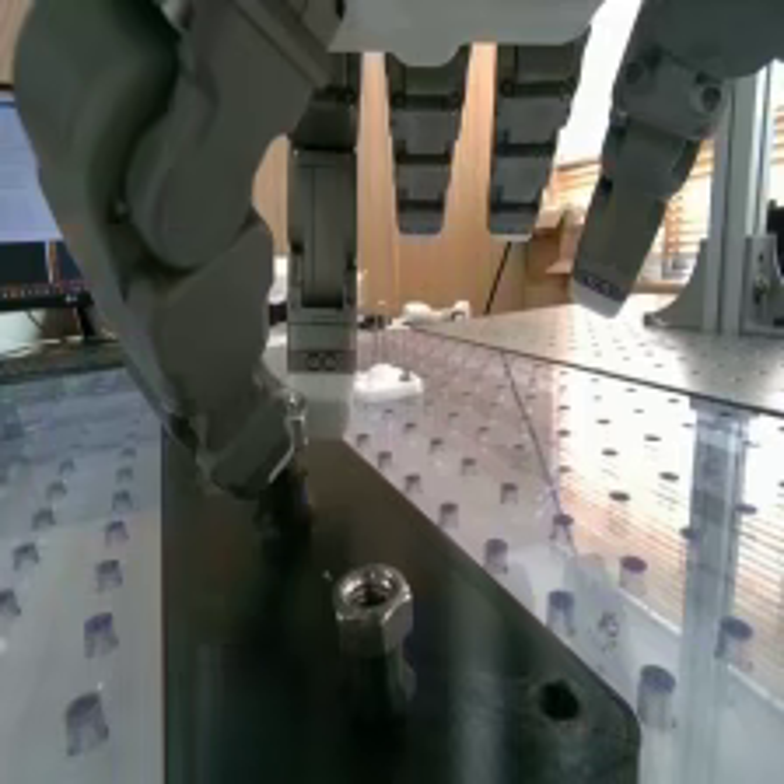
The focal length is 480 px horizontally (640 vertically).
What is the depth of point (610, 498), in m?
0.15
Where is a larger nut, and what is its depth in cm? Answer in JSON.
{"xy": [372, 631], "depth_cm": 7.5}
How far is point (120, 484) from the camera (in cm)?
18.9
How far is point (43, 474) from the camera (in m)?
0.21
